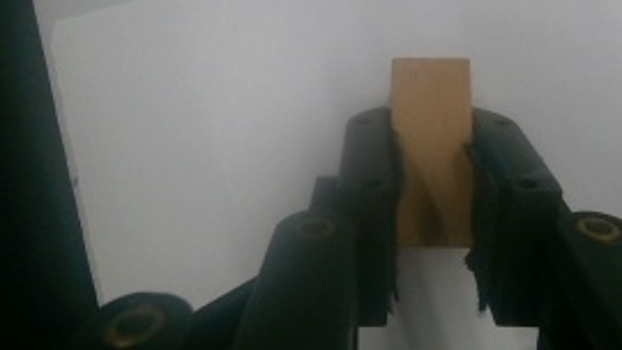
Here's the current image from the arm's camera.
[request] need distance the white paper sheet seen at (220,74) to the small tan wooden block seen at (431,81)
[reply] roughly 5.4 centimetres
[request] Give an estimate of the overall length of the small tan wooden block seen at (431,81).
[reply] roughly 3.4 centimetres
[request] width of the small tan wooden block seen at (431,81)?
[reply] roughly 1.1 centimetres
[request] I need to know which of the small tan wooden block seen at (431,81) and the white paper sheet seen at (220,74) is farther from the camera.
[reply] the white paper sheet
